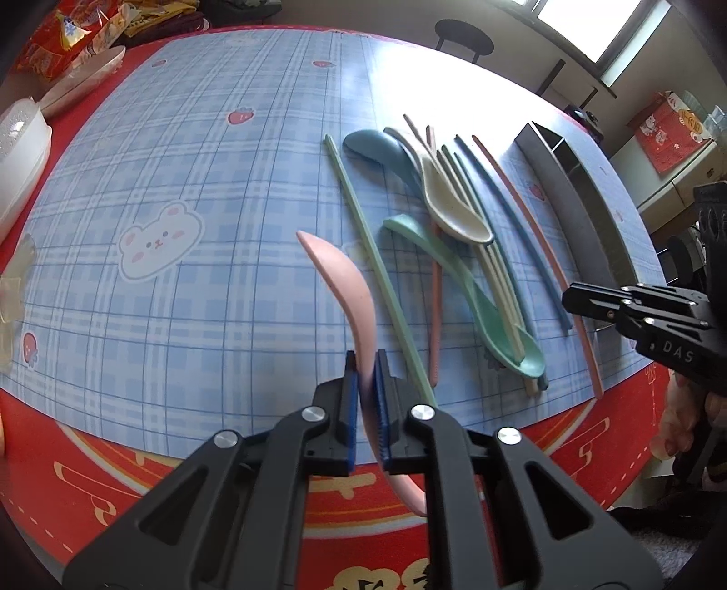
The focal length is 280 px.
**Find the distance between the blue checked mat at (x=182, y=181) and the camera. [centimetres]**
16.7 centimetres

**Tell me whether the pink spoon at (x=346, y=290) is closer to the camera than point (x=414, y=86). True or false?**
true

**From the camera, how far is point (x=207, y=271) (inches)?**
5.9 inches

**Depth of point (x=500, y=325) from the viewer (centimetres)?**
17.3 centimetres

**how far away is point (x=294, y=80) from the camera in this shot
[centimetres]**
24.5 centimetres

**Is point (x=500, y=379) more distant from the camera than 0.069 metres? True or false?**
true

